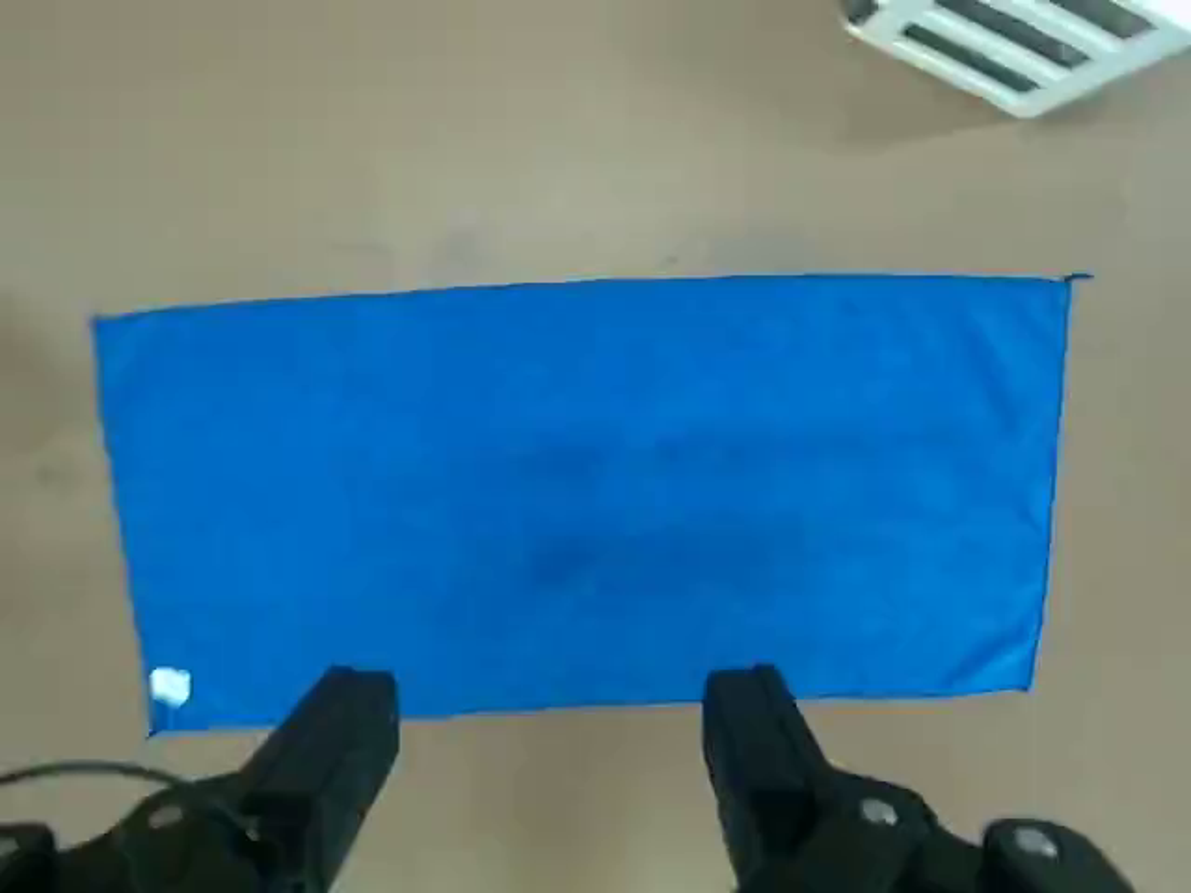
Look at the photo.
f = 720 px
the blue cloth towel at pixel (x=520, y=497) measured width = 34.0 centimetres
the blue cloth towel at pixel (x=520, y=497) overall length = 74.2 centimetres
